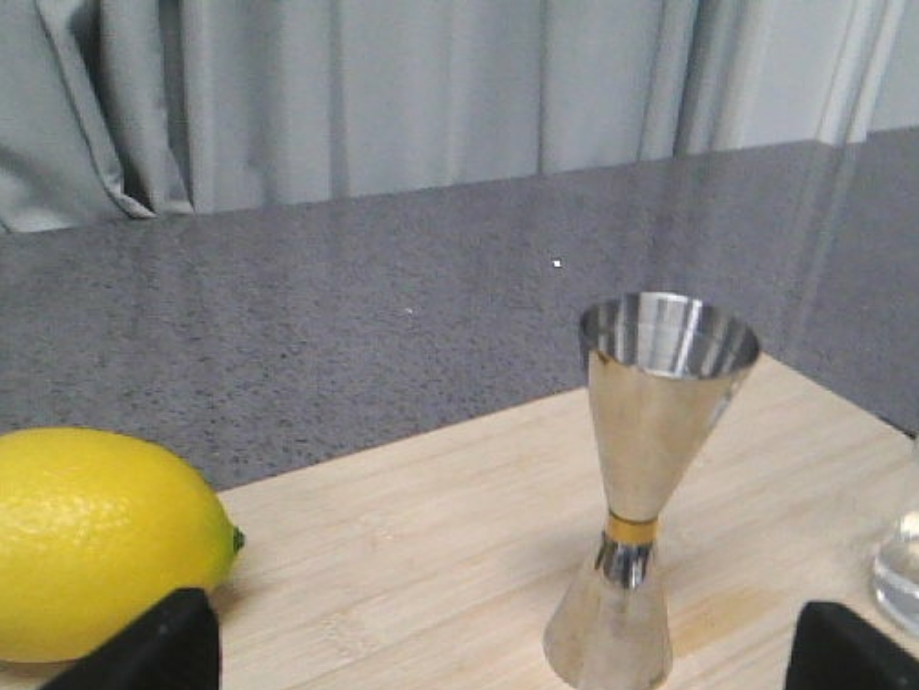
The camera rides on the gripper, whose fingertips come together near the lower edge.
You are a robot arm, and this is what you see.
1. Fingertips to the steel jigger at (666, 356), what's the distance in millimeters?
142 mm
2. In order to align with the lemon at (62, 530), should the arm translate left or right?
left
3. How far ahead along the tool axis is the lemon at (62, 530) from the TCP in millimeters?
116 mm
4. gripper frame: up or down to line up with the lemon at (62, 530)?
down
